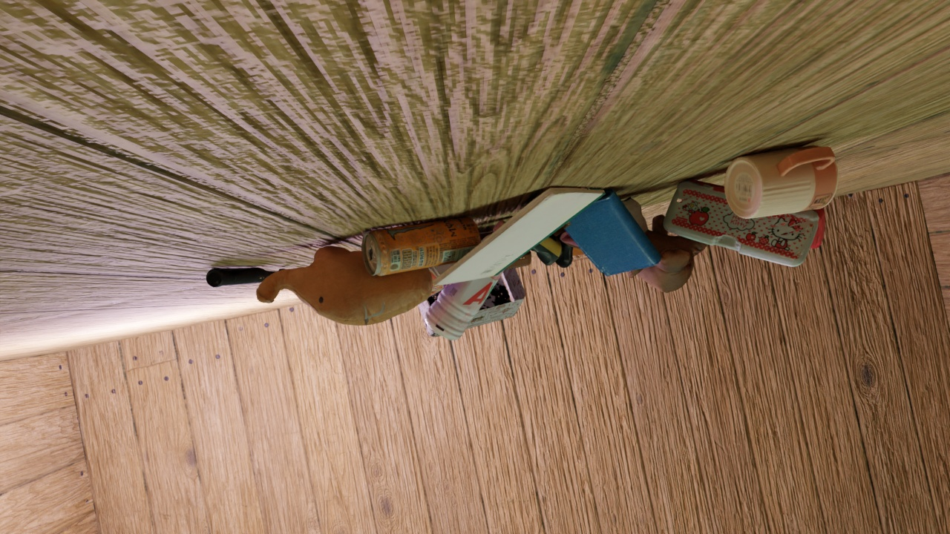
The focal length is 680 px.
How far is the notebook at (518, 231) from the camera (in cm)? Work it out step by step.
Edge pixels: (433, 282), (603, 190)
Real span ≈ 25.0 cm
Span in pixels = √((603 − 433)² + (282 − 190)²) = 193 px
Distance from the camera = focal length × real span / span in pixels = 680 × 25.0 / 193 = 88.1 cm
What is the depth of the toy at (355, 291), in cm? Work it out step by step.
Edge pixels: (256, 295), (432, 285)
Real span ≈ 23.1 cm
Span in pixels = √((432 − 256)² + (295 − 285)²) = 176 px
Distance from the camera = focal length × real span / span in pixels = 680 × 23.1 / 176 = 89.3 cm
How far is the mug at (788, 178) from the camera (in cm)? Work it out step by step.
Edge pixels: (724, 190), (837, 174)
Real span ≈ 14.2 cm
Span in pixels = √((837 − 724)² + (190 − 174)²) = 114 px
Distance from the camera = focal length × real span / span in pixels = 680 × 14.2 / 114 = 84.7 cm
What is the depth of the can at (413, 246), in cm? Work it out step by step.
Edge pixels: (362, 255), (480, 235)
Real span ≈ 15.2 cm
Span in pixels = √((480 − 362)² + (255 − 235)²) = 120 px
Distance from the camera = focal length × real span / span in pixels = 680 × 15.2 / 120 = 86.1 cm
